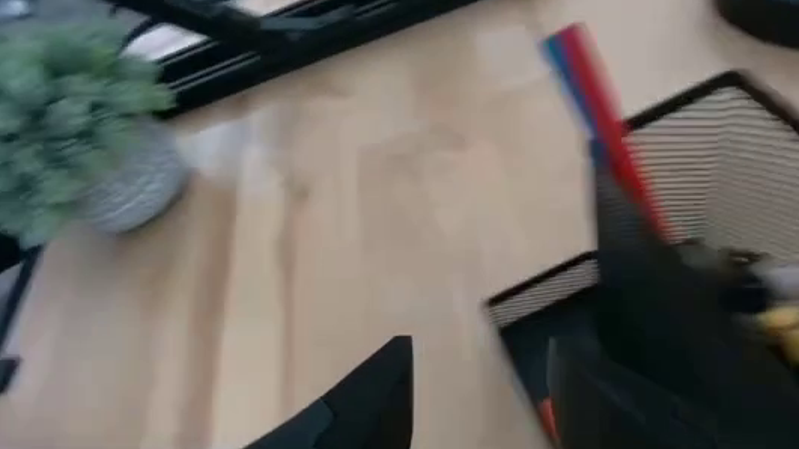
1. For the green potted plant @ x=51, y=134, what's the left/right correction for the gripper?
left 9.2 inches
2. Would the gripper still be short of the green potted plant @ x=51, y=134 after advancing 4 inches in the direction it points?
yes
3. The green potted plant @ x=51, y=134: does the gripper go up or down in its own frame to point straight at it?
up
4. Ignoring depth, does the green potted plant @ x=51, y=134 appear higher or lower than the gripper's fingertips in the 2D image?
higher
